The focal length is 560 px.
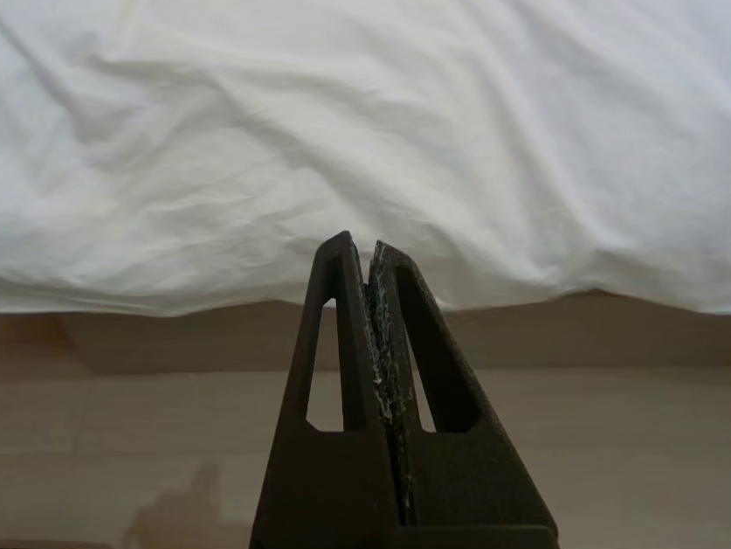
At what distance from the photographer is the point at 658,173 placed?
0.437 meters

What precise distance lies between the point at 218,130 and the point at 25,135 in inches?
5.65

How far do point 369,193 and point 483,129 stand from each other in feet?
0.320

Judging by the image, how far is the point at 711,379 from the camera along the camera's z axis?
0.920 m

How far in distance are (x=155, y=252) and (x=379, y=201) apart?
0.583 ft

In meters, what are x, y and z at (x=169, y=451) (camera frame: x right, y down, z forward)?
(-0.279, 0.252, 0.785)

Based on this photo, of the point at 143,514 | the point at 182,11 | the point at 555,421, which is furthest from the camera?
the point at 555,421

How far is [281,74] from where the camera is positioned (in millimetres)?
406

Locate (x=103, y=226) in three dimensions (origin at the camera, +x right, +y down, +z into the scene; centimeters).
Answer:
(-20.3, -3.7, 42.5)

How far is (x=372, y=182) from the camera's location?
42.2cm

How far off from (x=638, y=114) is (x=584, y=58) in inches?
2.26

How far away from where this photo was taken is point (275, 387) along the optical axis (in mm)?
862

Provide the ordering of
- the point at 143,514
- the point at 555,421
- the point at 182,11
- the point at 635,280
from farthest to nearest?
the point at 555,421 → the point at 143,514 → the point at 635,280 → the point at 182,11

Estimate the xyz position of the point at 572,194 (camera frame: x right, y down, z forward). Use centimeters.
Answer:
(15.6, -6.0, 44.0)

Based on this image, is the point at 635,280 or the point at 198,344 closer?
the point at 635,280

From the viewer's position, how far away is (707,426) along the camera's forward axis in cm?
86.8

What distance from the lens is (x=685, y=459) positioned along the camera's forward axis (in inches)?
32.82

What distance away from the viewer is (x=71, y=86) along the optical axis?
0.400 m

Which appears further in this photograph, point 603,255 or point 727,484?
point 727,484

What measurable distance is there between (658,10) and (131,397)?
0.795 meters

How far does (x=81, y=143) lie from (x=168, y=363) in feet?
1.628

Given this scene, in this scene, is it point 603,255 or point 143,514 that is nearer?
point 603,255

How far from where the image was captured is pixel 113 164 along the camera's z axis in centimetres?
42.2
